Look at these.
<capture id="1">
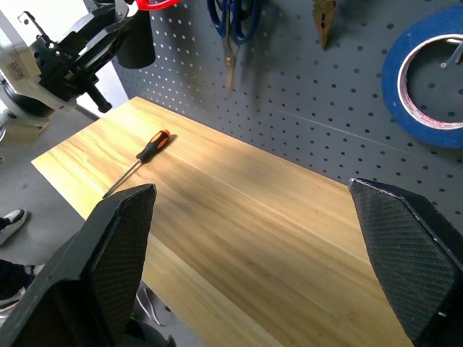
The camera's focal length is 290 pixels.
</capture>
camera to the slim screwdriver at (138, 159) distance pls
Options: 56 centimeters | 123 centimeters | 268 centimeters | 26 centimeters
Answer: 56 centimeters
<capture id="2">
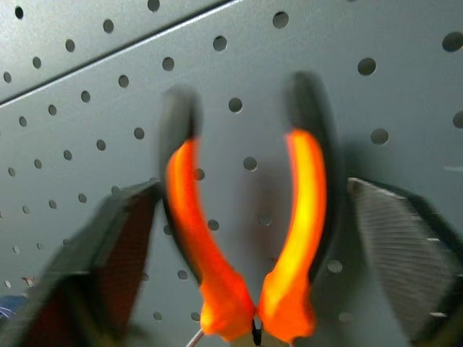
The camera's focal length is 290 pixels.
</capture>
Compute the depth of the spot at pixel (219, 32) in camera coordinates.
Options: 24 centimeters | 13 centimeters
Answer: 13 centimeters
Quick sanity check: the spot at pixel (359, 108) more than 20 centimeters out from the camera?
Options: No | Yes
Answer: No
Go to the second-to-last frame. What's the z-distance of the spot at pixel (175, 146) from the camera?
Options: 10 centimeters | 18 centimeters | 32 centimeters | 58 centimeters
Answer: 58 centimeters
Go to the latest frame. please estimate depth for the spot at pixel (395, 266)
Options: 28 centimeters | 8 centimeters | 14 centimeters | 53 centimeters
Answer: 8 centimeters
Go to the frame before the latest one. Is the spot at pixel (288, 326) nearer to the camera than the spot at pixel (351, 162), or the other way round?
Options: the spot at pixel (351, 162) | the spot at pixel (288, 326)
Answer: the spot at pixel (288, 326)
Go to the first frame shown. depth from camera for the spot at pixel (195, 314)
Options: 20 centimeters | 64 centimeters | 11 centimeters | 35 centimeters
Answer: 35 centimeters
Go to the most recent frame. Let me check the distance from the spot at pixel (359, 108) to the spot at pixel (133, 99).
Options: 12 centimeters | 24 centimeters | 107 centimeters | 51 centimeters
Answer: 12 centimeters
